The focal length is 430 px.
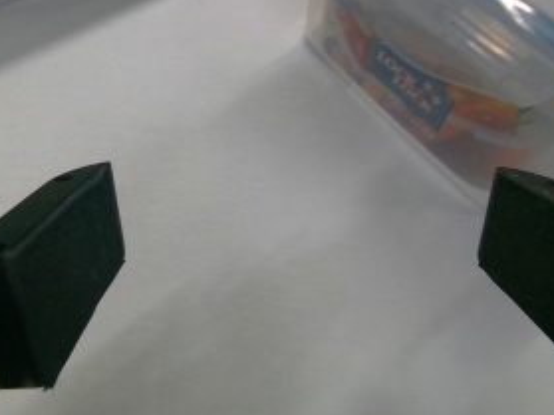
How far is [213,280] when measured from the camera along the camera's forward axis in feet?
0.437

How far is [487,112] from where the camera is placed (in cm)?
12.7

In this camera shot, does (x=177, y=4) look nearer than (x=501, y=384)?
No

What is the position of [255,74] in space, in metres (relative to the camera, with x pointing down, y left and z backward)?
(-0.054, 0.009, -0.174)

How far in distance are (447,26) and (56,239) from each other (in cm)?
10.8

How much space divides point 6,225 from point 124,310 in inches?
2.46

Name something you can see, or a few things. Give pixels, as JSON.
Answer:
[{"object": "container", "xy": [487, 68]}]

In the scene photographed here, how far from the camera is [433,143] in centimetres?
15.4

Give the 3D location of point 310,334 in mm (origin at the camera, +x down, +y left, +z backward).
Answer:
(37, -10, -127)

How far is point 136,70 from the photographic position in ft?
0.564

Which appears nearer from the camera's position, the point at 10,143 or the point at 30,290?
the point at 30,290

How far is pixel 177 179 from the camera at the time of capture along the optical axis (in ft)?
0.489

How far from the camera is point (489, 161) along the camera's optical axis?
0.141m

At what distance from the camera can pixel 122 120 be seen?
160 millimetres

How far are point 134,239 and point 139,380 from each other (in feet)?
0.141

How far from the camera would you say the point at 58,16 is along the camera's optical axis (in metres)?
0.184

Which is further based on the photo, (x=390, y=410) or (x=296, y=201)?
(x=296, y=201)

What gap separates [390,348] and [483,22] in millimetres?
91
